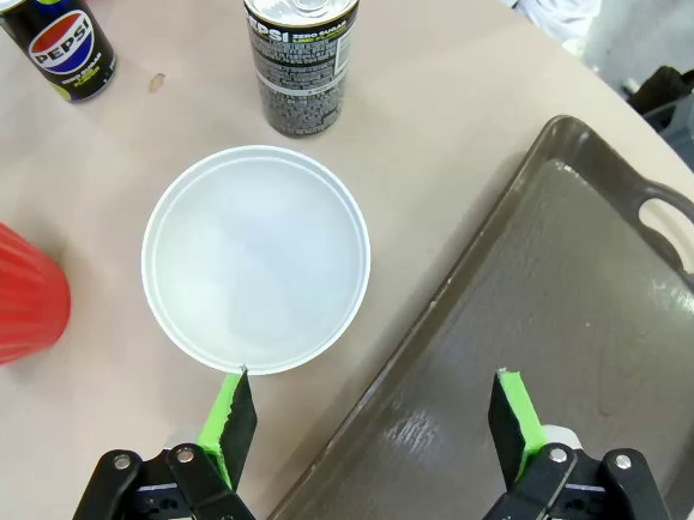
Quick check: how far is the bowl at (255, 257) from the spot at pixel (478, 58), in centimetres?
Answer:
21 centimetres
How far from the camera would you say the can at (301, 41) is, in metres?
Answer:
0.17 metres
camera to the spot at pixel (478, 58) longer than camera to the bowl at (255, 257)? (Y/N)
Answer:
Y
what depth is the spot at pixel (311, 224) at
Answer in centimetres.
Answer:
24 centimetres
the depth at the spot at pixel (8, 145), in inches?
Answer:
10 inches
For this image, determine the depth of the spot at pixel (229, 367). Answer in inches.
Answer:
8 inches
